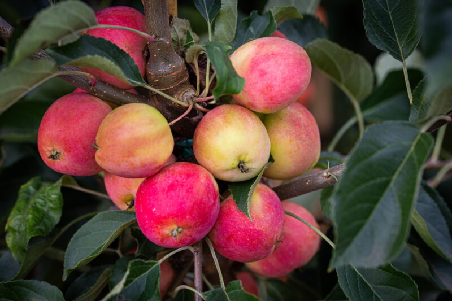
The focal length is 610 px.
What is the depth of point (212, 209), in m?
0.447
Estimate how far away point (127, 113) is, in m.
0.431
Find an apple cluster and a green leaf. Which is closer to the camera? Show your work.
Apple cluster: at (216, 153), depth ≈ 44.4 cm
Green leaf: at (378, 193), depth ≈ 38.0 cm
Comparison: 38.0 < 44.4
Closer: green leaf
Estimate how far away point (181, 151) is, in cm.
50.9
